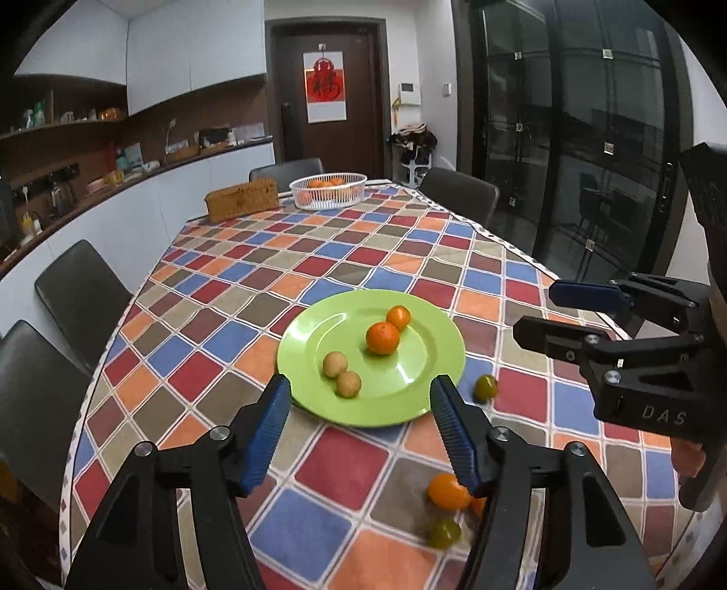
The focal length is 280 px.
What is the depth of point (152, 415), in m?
0.258
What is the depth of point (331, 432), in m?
0.253
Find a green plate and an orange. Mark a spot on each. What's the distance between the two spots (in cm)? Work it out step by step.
Green plate: at (395, 381), depth ≈ 29.5 cm
Orange: at (382, 336), depth ≈ 31.2 cm
Offset across the image ≈ 4.9 cm
Depth offset = 31.2 − 29.5 = 1.7 cm
Total distance = √(offset across the image² + depth offset²) = √(4.9² + 1.7²) = 5.2 cm
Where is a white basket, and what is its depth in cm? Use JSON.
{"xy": [331, 197], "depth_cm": 82.3}
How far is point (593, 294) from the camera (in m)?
0.134
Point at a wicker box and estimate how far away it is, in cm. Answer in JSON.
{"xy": [258, 195], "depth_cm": 84.2}
